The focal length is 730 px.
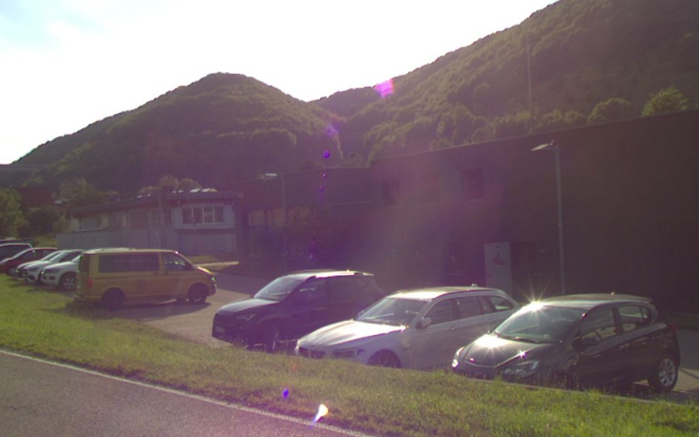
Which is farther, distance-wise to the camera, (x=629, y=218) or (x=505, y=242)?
(x=505, y=242)

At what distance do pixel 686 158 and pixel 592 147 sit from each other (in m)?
3.17

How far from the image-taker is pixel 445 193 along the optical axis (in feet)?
96.3

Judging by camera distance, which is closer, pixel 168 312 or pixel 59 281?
pixel 168 312

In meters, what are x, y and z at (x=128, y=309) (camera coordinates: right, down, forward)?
(-7.66, 3.08, 24.91)

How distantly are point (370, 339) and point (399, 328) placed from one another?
0.86 meters

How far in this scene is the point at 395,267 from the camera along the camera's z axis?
29234mm

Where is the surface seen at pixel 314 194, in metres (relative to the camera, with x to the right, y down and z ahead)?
(-1.83, -1.21, 37.57)

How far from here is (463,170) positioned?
28651 millimetres

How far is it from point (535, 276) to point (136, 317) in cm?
1439

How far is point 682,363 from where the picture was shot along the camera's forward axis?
11670mm

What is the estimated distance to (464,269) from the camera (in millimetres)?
31172

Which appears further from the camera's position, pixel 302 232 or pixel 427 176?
pixel 302 232

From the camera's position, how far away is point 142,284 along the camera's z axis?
958 inches

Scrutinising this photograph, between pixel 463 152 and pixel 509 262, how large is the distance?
15.2 ft

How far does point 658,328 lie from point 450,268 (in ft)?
60.0

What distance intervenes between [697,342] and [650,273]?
6.06 metres

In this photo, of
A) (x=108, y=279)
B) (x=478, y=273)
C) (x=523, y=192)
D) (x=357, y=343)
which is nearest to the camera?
(x=357, y=343)

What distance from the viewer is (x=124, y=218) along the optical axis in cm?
7225

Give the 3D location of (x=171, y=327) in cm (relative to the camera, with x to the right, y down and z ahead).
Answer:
(-509, 301, 2057)

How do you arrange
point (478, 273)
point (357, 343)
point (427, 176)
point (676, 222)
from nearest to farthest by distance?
1. point (357, 343)
2. point (676, 222)
3. point (478, 273)
4. point (427, 176)

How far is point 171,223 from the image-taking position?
201ft

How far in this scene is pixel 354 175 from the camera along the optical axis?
3756 centimetres
